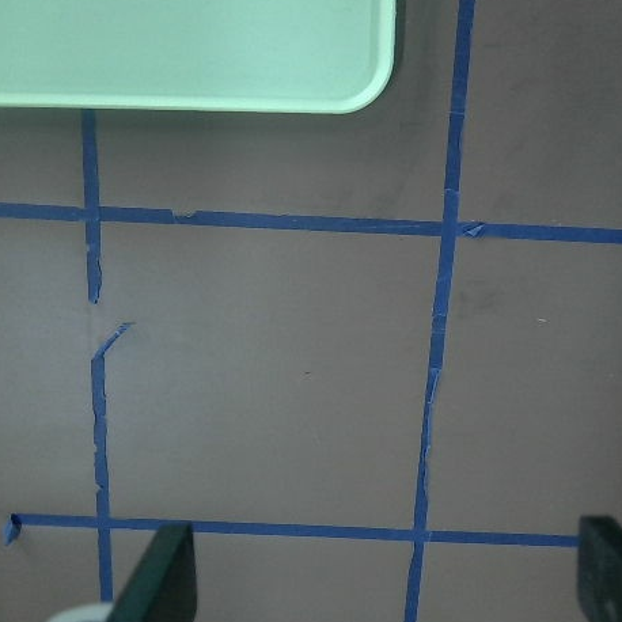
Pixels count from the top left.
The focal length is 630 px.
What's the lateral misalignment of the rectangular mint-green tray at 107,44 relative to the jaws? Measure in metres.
Maybe 0.158 metres to the left.

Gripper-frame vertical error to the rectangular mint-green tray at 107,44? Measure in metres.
It's 0.198 metres up in the gripper's frame.

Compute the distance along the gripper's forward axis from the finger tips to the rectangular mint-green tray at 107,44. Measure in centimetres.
The rectangular mint-green tray at 107,44 is 25.6 centimetres ahead.

